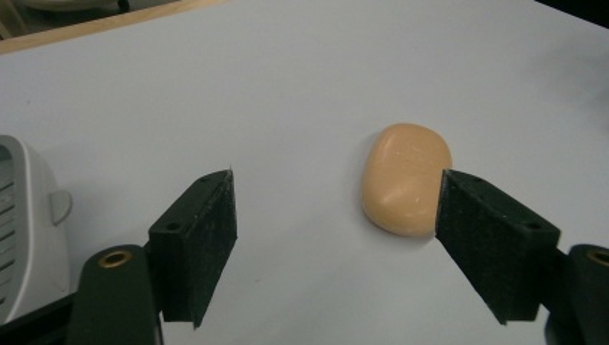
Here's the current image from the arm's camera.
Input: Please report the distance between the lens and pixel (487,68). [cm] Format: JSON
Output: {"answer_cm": 32.0}
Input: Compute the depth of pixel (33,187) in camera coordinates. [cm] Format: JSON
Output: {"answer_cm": 14.3}
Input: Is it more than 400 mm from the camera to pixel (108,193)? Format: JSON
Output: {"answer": false}
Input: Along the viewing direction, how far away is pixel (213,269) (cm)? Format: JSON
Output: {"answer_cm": 8.1}
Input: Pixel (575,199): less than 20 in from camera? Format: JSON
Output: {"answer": true}
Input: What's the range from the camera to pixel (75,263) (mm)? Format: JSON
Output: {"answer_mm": 181}
